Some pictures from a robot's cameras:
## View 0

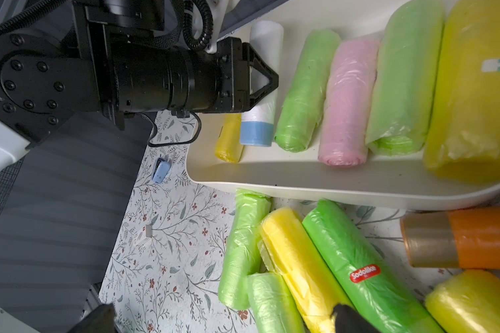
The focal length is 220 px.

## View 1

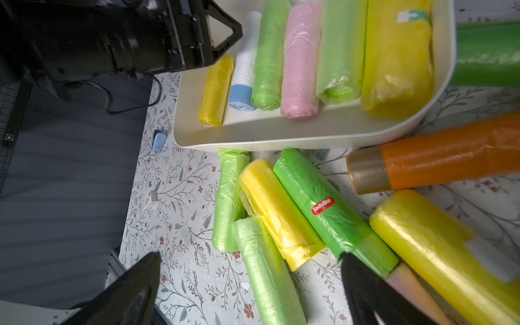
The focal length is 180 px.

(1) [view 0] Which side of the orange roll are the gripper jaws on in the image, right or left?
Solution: left
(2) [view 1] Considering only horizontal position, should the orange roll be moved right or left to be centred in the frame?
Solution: left
